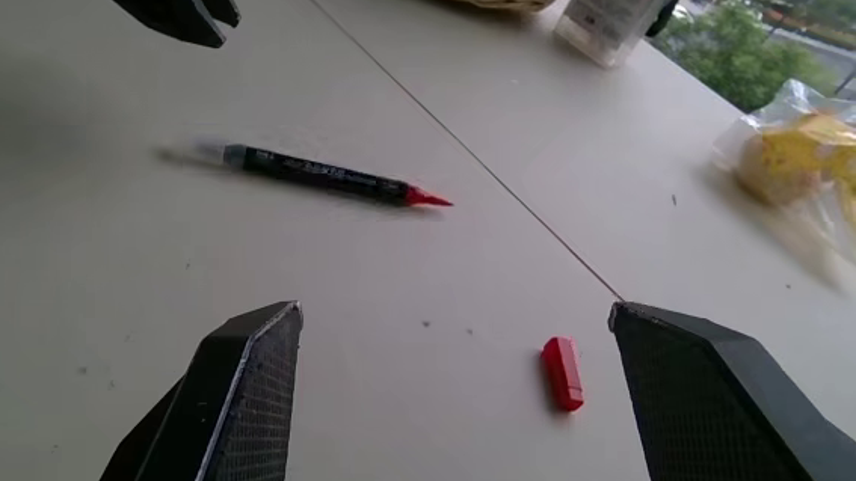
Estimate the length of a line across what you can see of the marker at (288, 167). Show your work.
Real size ≈ 11.5 cm
Edges: (197, 147), (450, 205)
Apparent size = √((450 - 197)² + (205 - 147)²) = 260 px
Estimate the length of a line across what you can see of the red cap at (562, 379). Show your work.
Real size ≈ 3.0 cm
Edges: (555, 336), (568, 411)
Apparent size = √((568 - 555)² + (411 - 336)²) = 76 px
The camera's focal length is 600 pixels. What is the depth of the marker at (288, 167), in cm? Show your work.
Distance = focal length × real size / apparent size = 600 × 11.5 / 260 = 26.5 cm
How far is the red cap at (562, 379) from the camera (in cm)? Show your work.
Distance = focal length × real size / apparent size = 600 × 3.0 / 76 = 23.7 cm
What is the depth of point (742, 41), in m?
1.012
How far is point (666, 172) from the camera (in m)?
0.393
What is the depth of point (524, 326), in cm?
24.3
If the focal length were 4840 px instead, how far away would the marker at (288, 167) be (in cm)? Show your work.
Distance = focal length × real size / apparent size = 4840 × 11.5 / 260 = 214.1 cm
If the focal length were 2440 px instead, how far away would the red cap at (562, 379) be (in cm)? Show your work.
Distance = focal length × real size / apparent size = 2440 × 3.0 / 76 = 96.3 cm
